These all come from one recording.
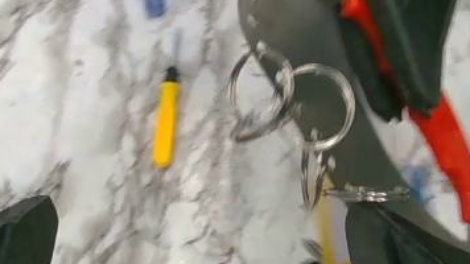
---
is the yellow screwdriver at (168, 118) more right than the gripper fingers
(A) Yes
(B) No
(B) No
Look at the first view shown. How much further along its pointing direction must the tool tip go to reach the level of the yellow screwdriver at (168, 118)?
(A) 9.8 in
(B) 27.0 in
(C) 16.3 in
(A) 9.8 in
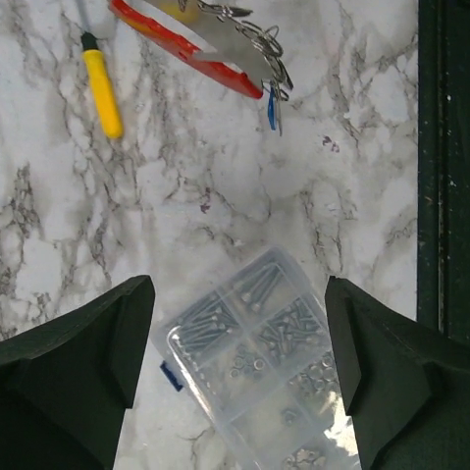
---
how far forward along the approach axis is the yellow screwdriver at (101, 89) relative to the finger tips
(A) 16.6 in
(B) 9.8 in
(B) 9.8 in
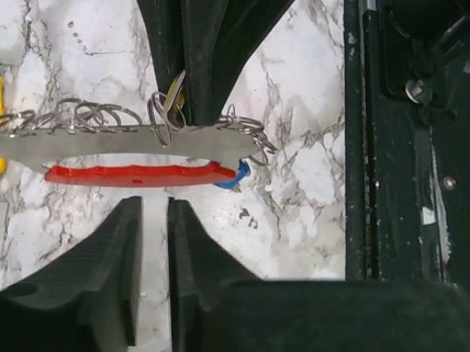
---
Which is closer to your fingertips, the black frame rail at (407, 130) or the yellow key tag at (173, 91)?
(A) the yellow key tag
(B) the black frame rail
(A) the yellow key tag
